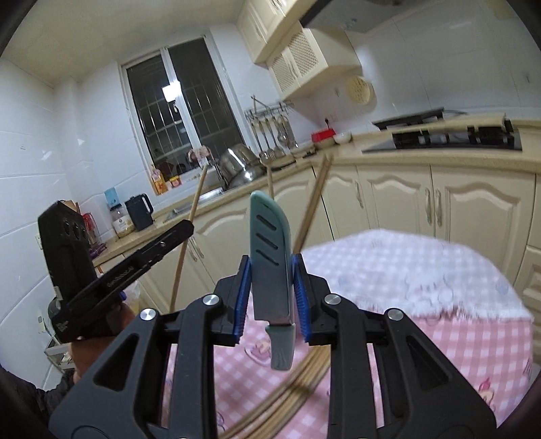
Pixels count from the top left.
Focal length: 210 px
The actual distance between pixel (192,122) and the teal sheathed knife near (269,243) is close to 182.1 centimetres.
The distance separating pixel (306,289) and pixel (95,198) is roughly 176.5 centimetres.
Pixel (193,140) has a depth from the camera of 164.2 centimetres.
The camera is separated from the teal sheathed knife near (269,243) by 11.6 centimetres.
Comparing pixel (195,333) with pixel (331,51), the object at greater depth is pixel (331,51).
